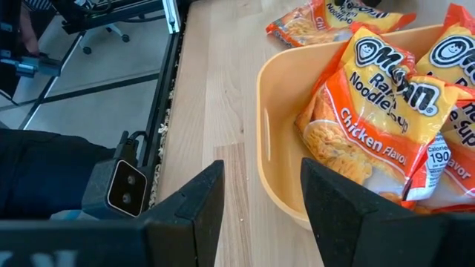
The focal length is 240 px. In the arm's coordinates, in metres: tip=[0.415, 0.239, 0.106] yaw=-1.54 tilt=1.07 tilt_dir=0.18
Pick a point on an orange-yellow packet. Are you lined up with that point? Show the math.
Orange-yellow packet: at (369, 121)
Where the gripper would land if it went straight down: (272, 203)
Error right in the image ≈ 0.071 m
Error up in the image ≈ 0.059 m
Image right, in the arm's axes = (cos(yaw), sin(yaw)) = (cos(-1.54), sin(-1.54)) = (0.031, -1.000)
Image up, in the arm's axes = (-sin(yaw), cos(yaw)) = (1.000, 0.031)
Move = error right × image right + error up × image up = 0.071 × (0.031, -1.000) + 0.059 × (1.000, 0.031) = (0.061, -0.069) m
New position = tip + move = (0.415, 0.239) + (0.061, -0.069) = (0.476, 0.170) m
Distance to move = √(0.061² + (-0.069)²) = 0.092 m
Lined up (within 0.02 m)? 0.092 ≥ 0.02, so no
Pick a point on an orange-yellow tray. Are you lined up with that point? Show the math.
Orange-yellow tray: at (289, 73)
Where the gripper would land if it went straight down: (272, 203)
Error right in the image ≈ 0.024 m
Error up in the image ≈ 0.125 m
Image right, in the arm's axes = (cos(yaw), sin(yaw)) = (cos(-1.54), sin(-1.54)) = (0.031, -1.000)
Image up, in the arm's axes = (-sin(yaw), cos(yaw)) = (1.000, 0.031)
Move = error right × image right + error up × image up = 0.024 × (0.031, -1.000) + 0.125 × (1.000, 0.031) = (0.126, -0.020) m
New position = tip + move = (0.415, 0.239) + (0.126, -0.020) = (0.541, 0.219) m
Distance to move = √(0.126² + (-0.020)²) = 0.128 m
Lined up (within 0.02 m)? 0.128 ≥ 0.02, so no
